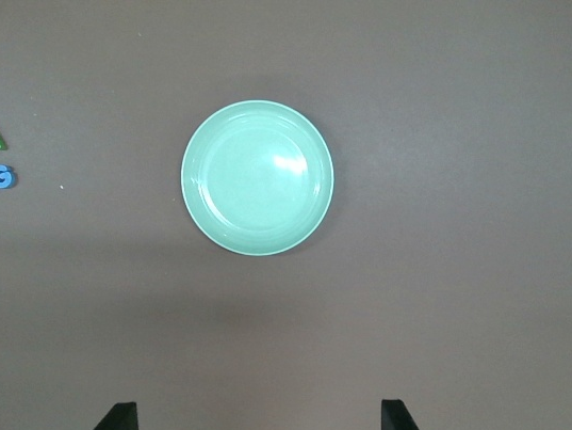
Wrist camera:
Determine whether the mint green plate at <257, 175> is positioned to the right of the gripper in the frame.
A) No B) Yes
A
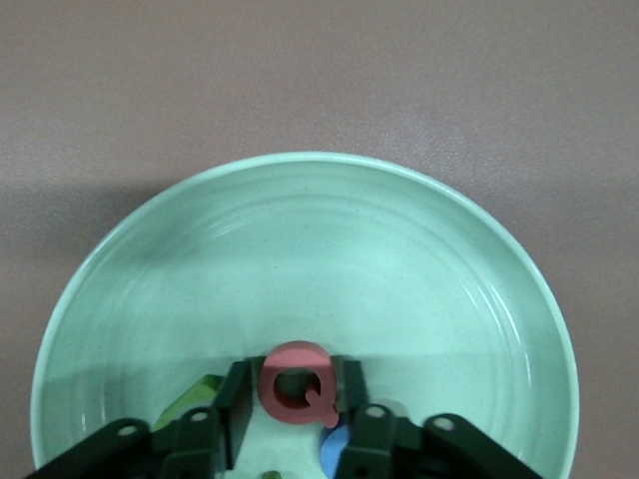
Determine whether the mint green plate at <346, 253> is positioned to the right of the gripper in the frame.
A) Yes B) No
A
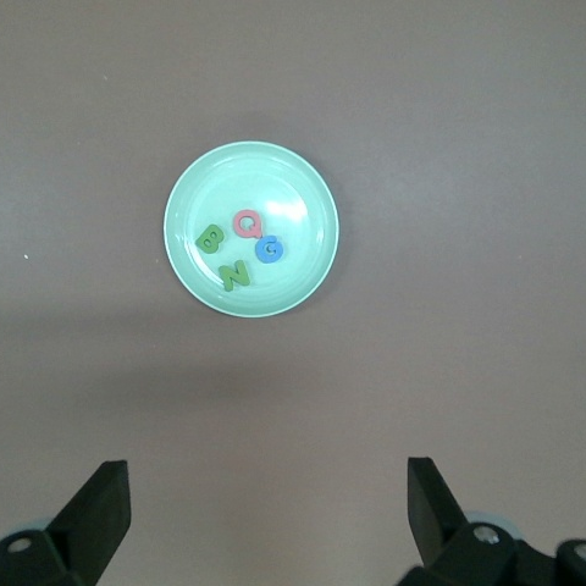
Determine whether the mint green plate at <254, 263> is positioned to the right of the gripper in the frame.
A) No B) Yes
A
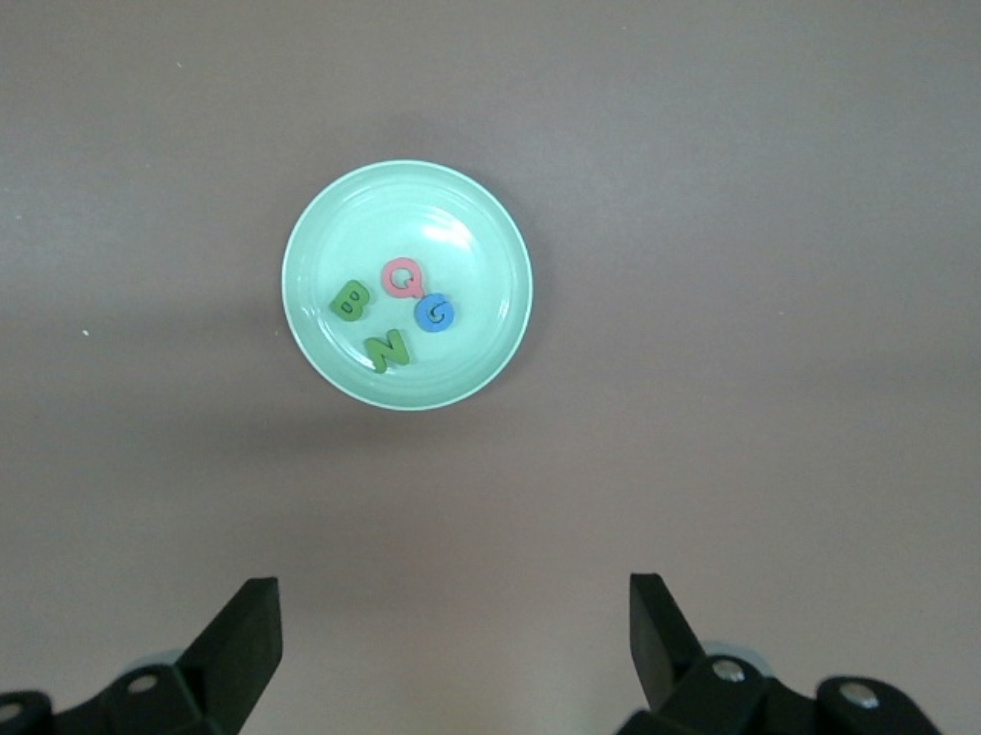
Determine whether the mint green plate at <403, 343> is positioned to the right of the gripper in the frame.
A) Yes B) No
B
